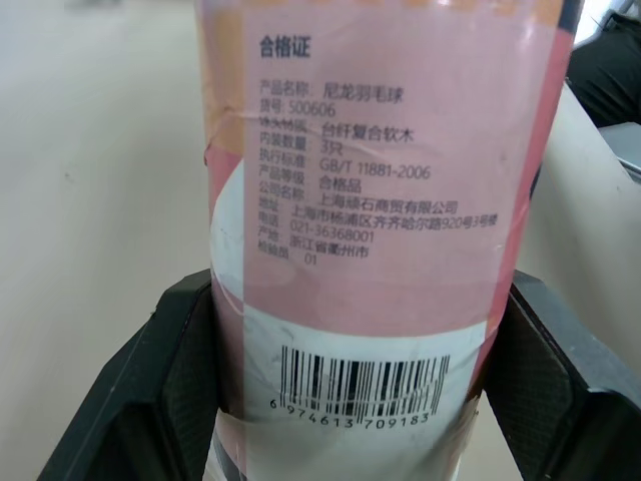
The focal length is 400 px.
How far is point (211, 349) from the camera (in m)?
0.075
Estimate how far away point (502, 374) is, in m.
0.073
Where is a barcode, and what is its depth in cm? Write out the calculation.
Pixel: (362, 390)
Opposite edges: (281, 381), (442, 390)
Size in pixels = √((442 − 281)² + (390 − 381)²) = 161 px
Real size ≈ 2.6 cm
Distance = focal length × real size ÷ size in pixels = 400 × 2.6 ÷ 161 = 6.5 cm
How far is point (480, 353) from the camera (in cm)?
6.6
